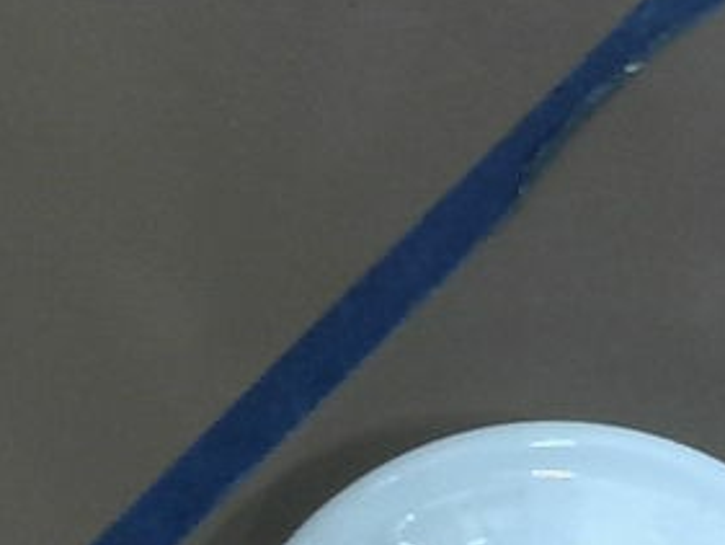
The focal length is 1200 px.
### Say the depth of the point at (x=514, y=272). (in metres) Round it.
0.18

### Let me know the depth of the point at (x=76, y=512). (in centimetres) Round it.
19

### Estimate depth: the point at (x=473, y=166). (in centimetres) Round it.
19

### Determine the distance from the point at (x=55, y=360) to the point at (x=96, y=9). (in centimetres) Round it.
6

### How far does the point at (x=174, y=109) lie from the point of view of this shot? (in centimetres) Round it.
19

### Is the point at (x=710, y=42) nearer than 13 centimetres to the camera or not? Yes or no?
No

